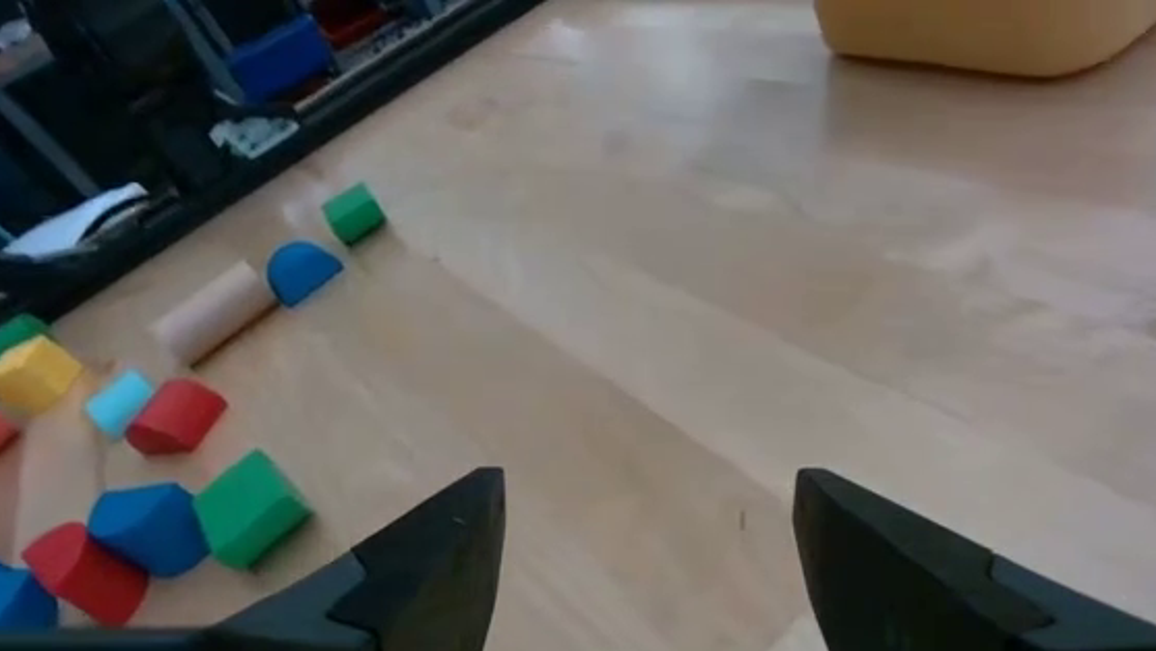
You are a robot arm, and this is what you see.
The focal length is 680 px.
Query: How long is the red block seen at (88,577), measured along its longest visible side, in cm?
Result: close to 4.2 cm
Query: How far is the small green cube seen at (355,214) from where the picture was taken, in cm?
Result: Approximately 38.9 cm.
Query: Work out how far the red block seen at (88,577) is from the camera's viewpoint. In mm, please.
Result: It's 231 mm away.
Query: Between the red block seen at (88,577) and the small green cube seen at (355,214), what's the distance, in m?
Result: 0.230 m
